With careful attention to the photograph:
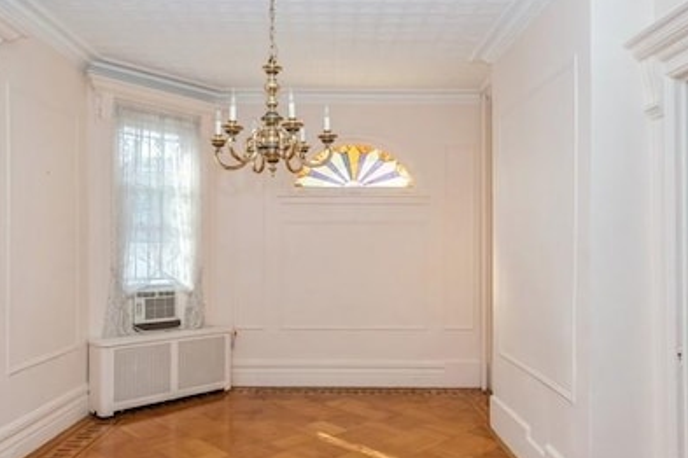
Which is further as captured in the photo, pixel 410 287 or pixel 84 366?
pixel 410 287

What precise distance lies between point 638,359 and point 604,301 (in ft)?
1.13

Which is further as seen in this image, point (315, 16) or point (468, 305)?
point (468, 305)

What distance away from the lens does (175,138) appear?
5.34 meters

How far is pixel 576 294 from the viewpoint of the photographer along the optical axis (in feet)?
9.53

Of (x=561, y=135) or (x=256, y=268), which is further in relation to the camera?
(x=256, y=268)

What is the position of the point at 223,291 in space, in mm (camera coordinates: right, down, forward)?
(-1310, 687, 5611)

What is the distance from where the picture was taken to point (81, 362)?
14.6ft

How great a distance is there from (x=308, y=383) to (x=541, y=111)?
3596 mm

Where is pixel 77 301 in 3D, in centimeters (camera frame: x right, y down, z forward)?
(-229, 64, 443)

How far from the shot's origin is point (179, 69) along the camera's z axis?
505 centimetres

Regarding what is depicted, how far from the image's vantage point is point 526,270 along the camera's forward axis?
3.72 meters

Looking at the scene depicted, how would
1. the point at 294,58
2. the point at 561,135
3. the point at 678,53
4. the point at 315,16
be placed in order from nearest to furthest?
the point at 678,53
the point at 561,135
the point at 315,16
the point at 294,58

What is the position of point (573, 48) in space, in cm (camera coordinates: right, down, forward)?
(128, -100, 309)

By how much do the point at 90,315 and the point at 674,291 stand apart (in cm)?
440

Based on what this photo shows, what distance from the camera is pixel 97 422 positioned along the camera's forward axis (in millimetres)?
4375

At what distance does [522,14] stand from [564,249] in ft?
5.57

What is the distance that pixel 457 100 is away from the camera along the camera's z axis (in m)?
5.79

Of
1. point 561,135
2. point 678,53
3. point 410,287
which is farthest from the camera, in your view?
point 410,287

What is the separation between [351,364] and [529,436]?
2.44 m

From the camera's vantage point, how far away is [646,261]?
9.04 ft

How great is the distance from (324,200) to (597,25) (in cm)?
331

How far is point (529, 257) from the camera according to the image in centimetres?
365
